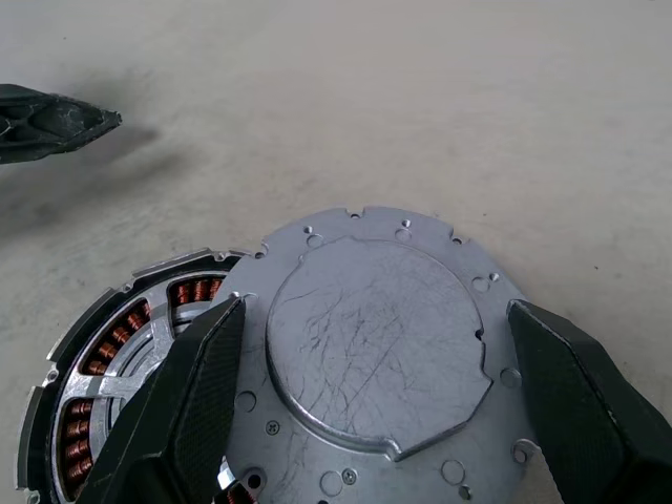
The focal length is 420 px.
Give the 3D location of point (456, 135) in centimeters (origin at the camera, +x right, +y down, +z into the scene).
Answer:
(5.5, -5.0, 17.9)

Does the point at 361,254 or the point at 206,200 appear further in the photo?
the point at 206,200

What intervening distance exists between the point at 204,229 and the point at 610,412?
0.153 metres

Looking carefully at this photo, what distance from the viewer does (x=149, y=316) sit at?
11.7 centimetres

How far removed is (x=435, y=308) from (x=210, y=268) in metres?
0.069

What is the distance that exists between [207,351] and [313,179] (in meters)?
0.116

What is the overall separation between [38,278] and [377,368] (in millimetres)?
160

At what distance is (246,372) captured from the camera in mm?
96

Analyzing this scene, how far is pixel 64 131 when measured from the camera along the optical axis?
0.506ft

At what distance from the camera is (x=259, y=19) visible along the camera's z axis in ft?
0.894

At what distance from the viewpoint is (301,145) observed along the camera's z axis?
0.195 metres

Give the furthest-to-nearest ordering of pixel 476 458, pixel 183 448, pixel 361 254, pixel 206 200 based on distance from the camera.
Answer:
pixel 206 200
pixel 361 254
pixel 476 458
pixel 183 448

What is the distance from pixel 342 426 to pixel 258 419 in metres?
0.019

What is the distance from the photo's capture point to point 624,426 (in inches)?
2.39

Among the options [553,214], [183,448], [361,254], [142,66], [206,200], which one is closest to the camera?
[183,448]

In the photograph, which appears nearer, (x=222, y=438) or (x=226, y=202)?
(x=222, y=438)

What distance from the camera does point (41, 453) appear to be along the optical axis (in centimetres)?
10.3

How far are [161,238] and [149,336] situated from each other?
0.243ft

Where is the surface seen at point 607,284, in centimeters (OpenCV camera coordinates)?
(8.7, 1.0, 12.9)

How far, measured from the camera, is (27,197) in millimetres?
208

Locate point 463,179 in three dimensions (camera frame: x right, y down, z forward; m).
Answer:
(0.053, -0.029, 0.165)

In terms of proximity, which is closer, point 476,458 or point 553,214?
point 476,458

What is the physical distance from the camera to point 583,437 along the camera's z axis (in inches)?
2.69
